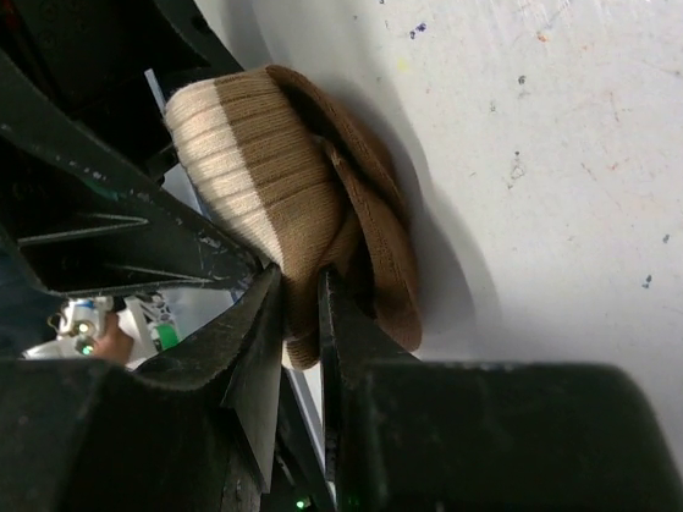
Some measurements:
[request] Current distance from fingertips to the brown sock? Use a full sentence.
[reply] Measured at the fingertips, my distance to the brown sock is 3.1 centimeters.
